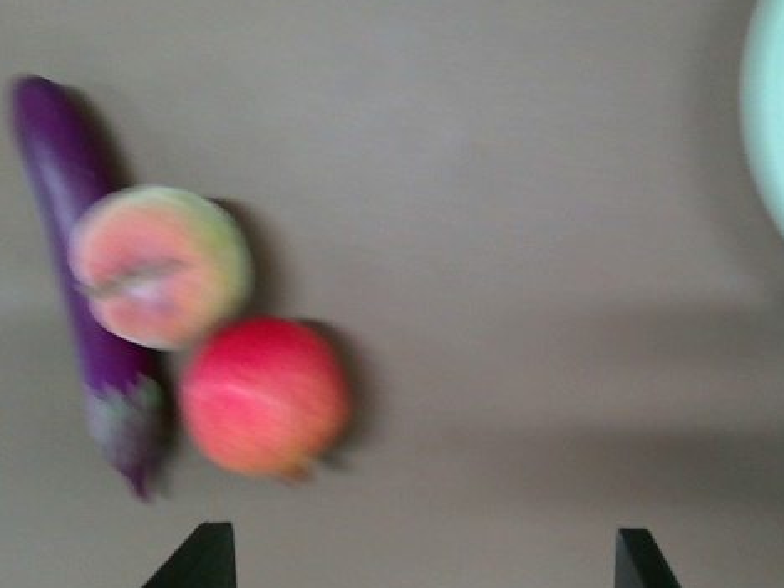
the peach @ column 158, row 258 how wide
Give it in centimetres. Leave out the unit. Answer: 7.8
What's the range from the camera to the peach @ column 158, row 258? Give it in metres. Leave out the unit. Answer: 0.307
